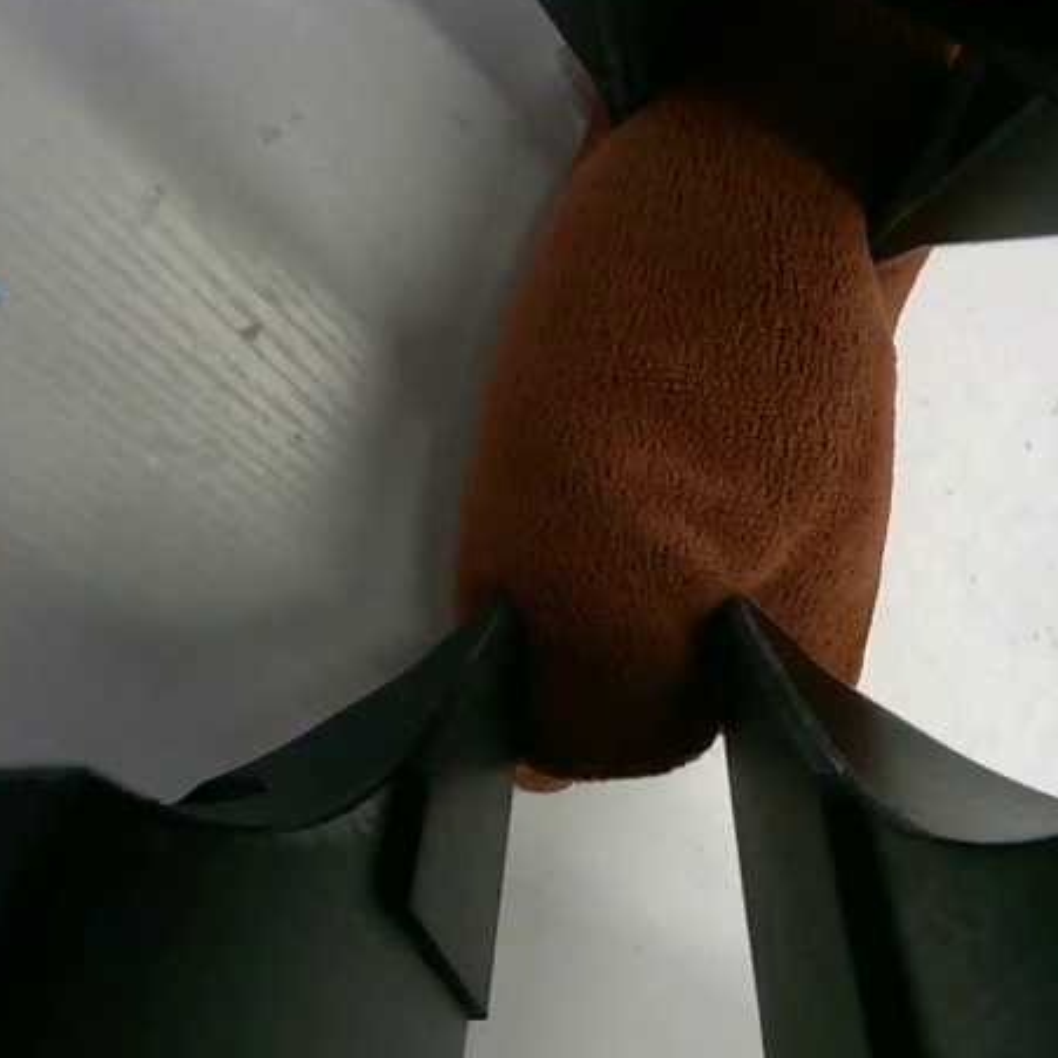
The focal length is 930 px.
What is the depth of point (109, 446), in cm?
14.1
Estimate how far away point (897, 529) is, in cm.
26.0
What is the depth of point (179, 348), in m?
0.15
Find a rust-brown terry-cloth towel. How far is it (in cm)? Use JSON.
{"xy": [686, 449], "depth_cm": 14.1}
